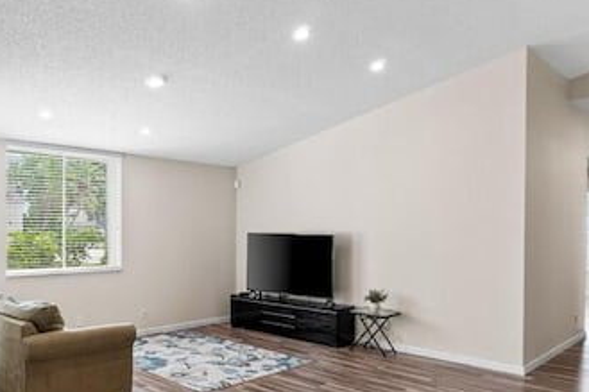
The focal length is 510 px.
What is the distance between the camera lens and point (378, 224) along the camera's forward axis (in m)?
6.39

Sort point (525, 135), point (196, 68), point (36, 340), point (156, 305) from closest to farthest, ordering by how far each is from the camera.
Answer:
point (36, 340) → point (196, 68) → point (525, 135) → point (156, 305)

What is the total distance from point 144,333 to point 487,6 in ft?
16.8

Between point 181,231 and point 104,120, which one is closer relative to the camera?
point 104,120

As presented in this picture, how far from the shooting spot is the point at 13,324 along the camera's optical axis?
3.23 metres

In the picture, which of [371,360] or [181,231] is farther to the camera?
[181,231]

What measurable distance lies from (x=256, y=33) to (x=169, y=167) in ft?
10.8

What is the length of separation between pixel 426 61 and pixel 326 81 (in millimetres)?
946

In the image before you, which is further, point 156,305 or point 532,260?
point 156,305

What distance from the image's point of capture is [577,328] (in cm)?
712

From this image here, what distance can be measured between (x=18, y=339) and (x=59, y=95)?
2.36 metres

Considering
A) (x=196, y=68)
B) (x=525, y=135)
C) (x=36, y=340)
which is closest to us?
(x=36, y=340)

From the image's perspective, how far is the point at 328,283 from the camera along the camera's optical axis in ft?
21.2

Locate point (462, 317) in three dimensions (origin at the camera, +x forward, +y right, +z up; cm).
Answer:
(570, 169, -130)

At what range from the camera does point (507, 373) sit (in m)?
5.34

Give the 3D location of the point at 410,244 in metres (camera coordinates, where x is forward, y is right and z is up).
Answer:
(6.12, 1.25, -0.57)

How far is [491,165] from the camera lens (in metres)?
5.62

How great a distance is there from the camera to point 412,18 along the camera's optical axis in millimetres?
4479

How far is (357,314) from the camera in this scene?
6145 millimetres

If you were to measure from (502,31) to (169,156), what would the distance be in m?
4.04

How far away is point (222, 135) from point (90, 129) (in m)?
1.67

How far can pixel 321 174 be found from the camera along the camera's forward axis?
6.96 metres

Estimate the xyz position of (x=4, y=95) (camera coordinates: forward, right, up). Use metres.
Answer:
(4.29, -2.63, 0.92)
